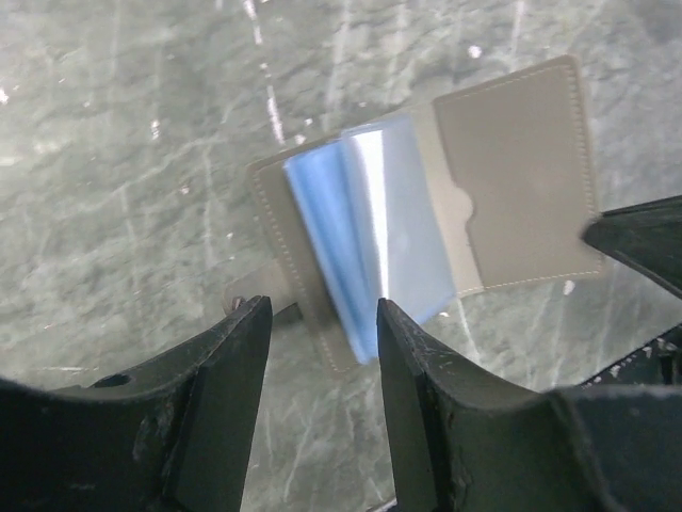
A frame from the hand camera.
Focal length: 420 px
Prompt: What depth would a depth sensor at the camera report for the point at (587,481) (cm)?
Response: 3.2 centimetres.

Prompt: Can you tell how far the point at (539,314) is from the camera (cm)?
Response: 26.3 centimetres.

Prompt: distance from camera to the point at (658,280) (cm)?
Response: 17.9 centimetres.

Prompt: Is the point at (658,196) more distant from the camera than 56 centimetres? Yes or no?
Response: No.

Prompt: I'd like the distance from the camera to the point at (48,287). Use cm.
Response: 14.9 centimetres.

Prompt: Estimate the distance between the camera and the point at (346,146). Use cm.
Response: 16.5 centimetres.

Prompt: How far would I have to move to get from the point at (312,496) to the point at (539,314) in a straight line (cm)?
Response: 17.3 centimetres.

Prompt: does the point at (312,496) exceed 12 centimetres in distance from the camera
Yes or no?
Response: Yes.

